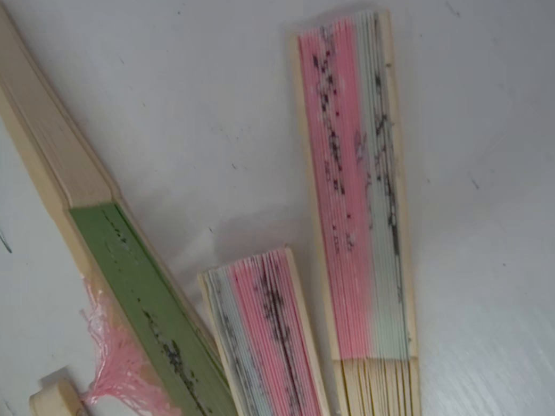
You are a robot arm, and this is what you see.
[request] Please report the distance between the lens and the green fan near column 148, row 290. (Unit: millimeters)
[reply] 133 mm
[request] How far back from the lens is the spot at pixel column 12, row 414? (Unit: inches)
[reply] 6.2 in
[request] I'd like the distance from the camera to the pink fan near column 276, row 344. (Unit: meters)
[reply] 0.133 m
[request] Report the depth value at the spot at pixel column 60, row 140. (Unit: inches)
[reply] 5.3 in
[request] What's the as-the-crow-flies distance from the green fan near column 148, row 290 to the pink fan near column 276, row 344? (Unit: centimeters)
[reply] 5.3 cm
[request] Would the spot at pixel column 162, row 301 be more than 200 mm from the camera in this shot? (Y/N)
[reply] N
